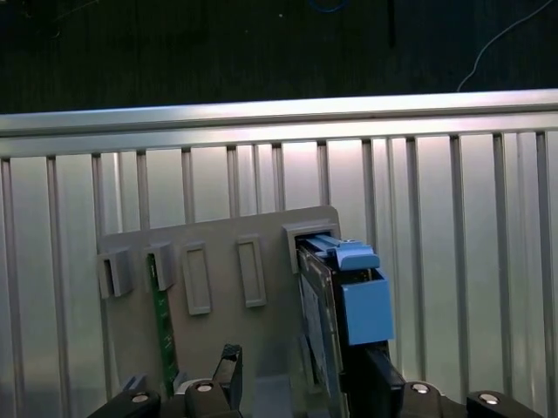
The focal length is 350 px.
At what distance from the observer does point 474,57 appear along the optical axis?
3.764 ft

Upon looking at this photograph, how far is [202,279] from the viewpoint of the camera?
288mm

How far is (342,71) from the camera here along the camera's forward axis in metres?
1.125

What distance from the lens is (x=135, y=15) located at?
1095mm

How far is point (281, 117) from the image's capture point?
0.302 metres

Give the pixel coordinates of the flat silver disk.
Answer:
(317,324)

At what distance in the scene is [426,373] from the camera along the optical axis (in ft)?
1.015

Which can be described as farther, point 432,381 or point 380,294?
point 432,381

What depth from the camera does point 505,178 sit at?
31.0 centimetres

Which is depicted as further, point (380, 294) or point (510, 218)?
point (510, 218)

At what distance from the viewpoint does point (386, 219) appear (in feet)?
1.011

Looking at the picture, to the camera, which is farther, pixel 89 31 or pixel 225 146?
pixel 89 31

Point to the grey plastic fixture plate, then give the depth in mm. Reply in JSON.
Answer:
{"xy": [219, 228], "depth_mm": 295}

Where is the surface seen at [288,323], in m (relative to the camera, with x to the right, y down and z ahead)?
(0.008, 0.096, 0.298)

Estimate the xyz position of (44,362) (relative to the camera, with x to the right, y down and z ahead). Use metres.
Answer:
(-0.206, 0.131, 0.299)

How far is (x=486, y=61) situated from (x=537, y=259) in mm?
1106

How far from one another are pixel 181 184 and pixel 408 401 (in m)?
0.250

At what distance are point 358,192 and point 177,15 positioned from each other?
3.543ft

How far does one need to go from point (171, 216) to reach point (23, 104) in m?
1.142
